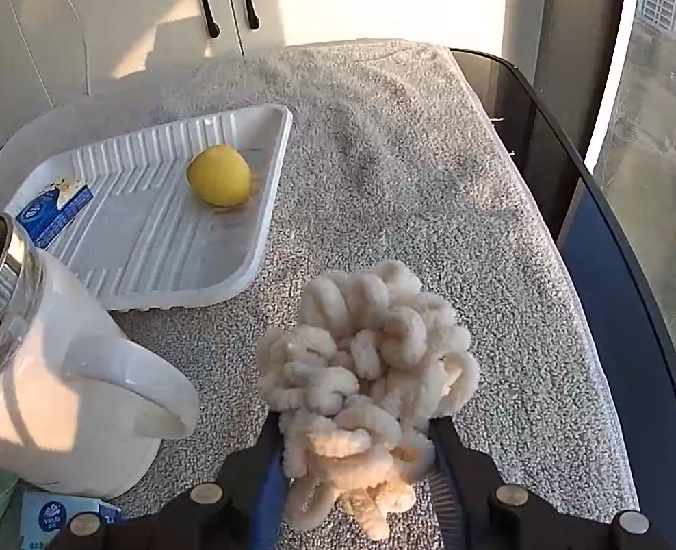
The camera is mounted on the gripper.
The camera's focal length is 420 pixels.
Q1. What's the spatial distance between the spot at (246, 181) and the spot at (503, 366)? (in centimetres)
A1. ~18.8 cm

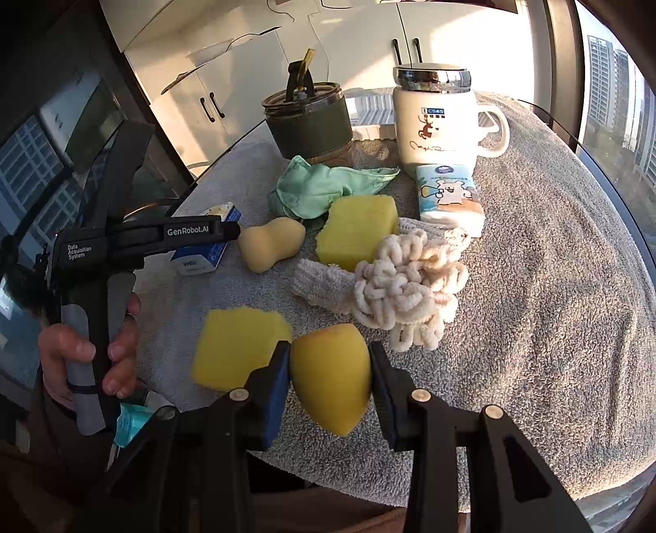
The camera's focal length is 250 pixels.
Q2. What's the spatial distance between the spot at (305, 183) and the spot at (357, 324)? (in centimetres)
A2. ~11.7 cm

